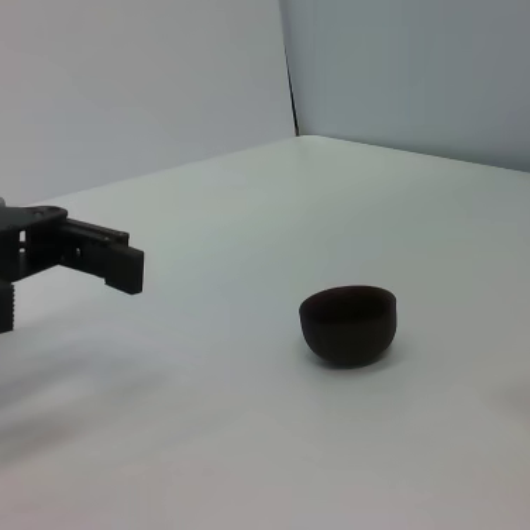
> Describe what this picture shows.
A small dark rounded cup sits on a white surface with pale walls behind it, while a black gripper reaches in from the left.
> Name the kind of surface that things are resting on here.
A plain white surface
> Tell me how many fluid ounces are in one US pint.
16 US fluid ounces
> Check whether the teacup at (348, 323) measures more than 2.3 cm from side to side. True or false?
true
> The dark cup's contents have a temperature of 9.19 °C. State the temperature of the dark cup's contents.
The temperature of the dark cup's contents is 9.19 °C.
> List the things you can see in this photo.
A small dark bowl-shaped cup and part of a black robotic gripper are in view.
